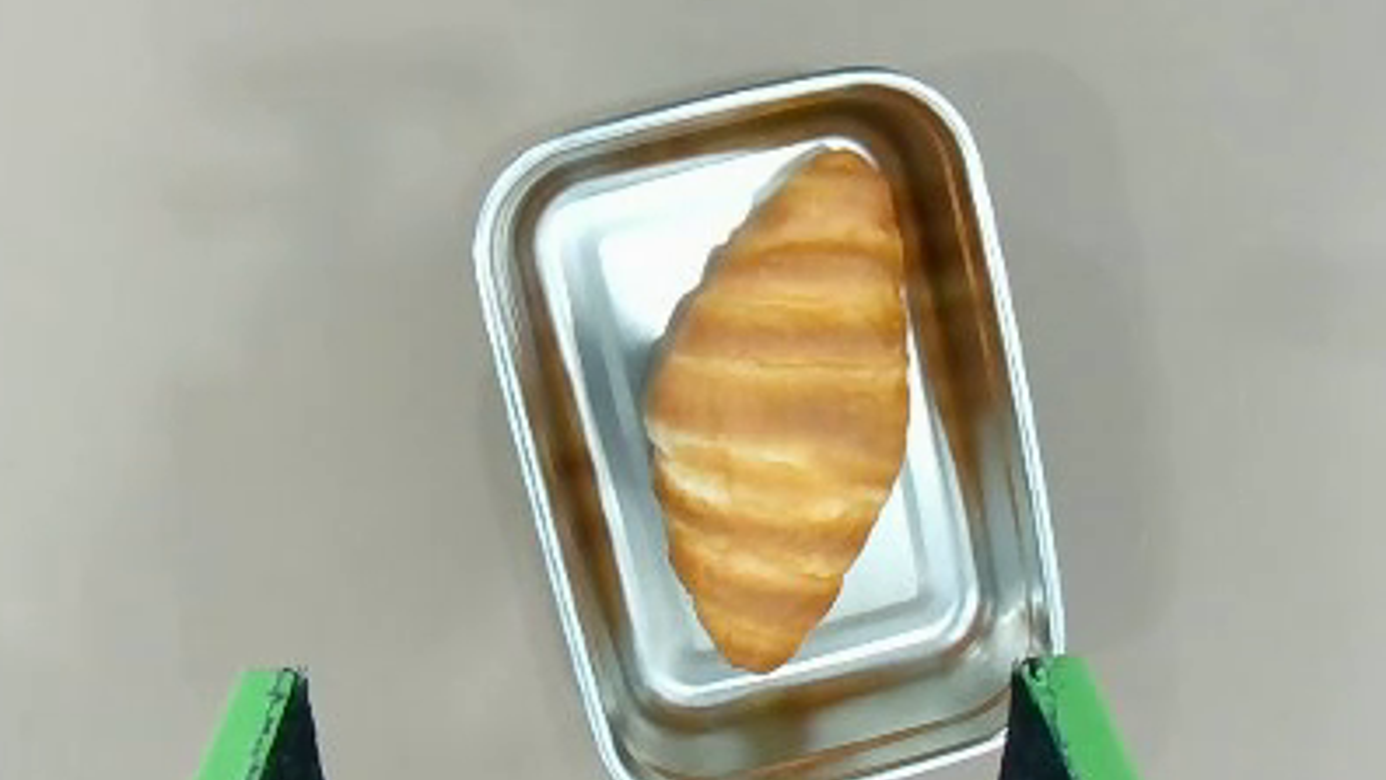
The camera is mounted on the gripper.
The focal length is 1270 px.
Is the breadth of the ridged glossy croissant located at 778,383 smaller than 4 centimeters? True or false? False.
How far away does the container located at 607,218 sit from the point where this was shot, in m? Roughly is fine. I'd say 0.36 meters.
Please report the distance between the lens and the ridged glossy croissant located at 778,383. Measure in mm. It's 320 millimeters away.
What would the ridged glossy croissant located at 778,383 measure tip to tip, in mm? Approximately 133 millimeters.
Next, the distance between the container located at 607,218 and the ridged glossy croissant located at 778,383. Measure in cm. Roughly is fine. About 7 centimeters, straight-line.
